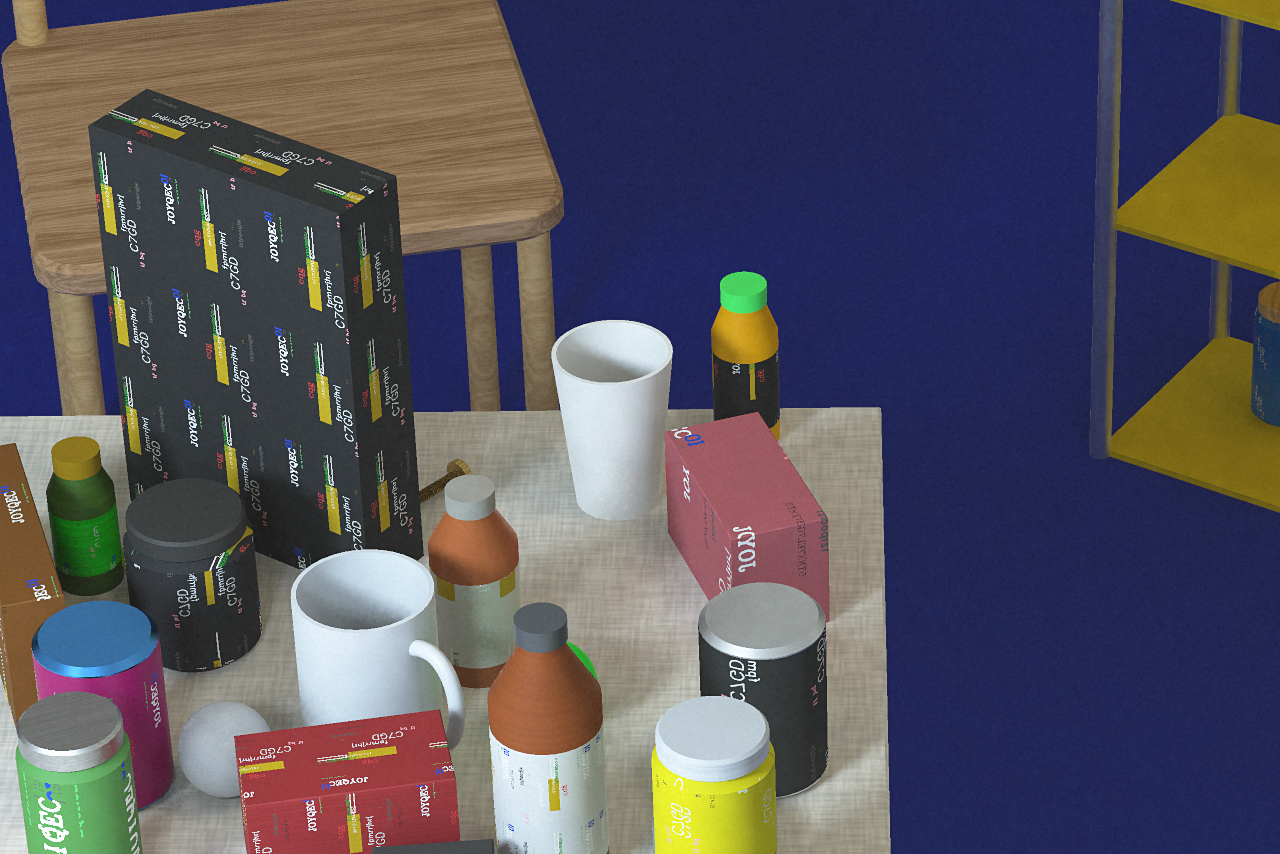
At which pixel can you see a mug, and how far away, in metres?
(371, 641), 2.693 metres

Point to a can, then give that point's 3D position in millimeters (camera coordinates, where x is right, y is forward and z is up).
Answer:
[772, 671], at (76, 2671, -140)

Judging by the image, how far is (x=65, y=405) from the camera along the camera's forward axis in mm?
4286

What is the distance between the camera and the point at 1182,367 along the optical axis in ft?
14.525

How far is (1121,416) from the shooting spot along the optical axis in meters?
4.360

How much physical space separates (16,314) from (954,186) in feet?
3.130

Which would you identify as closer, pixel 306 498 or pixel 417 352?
pixel 306 498

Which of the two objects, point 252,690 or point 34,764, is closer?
point 34,764

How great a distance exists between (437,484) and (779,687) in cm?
39.4

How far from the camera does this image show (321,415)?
2.853 m

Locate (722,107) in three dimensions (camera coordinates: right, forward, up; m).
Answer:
(0.086, 4.875, 0.335)

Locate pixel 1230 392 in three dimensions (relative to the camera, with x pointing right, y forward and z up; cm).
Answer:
(55.6, 437.6, 3.2)

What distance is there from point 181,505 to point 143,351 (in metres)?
0.141

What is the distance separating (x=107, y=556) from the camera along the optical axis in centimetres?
291.3

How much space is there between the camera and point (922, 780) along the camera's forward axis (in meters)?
3.909

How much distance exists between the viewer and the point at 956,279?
4.574 meters

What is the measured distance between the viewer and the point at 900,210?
468.7cm

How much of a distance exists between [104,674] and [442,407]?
1.751 m

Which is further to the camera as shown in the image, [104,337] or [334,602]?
[104,337]
